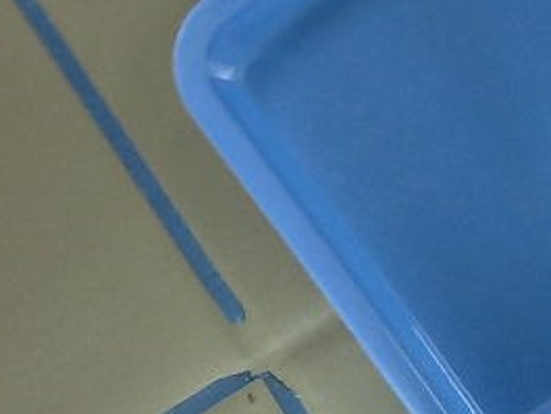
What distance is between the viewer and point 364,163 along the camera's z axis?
0.462 metres

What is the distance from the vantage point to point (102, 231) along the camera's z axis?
0.487m

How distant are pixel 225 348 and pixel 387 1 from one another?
18.4cm

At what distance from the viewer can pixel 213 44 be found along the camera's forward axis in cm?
44.7

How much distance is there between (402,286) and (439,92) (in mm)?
93

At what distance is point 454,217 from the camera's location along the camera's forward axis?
1.489ft

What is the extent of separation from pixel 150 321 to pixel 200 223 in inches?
2.15

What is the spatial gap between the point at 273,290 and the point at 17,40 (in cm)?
17.5

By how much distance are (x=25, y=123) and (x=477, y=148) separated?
0.221m

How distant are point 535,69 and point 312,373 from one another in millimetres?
179

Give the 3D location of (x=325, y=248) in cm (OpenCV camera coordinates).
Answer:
(2.2, 1.9, 43.3)

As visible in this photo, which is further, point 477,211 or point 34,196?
point 34,196

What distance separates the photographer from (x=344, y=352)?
1.521 ft

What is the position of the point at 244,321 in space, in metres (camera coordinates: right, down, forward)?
(-0.015, 0.056, 0.473)

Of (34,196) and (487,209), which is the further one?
(34,196)

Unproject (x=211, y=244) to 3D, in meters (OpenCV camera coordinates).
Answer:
(-0.031, 0.019, 0.477)

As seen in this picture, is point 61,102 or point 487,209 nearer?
point 487,209

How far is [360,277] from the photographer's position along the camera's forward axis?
44.8 centimetres

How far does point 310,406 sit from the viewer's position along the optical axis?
0.466 m

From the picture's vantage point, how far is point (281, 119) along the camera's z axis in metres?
0.469

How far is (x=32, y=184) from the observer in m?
0.494
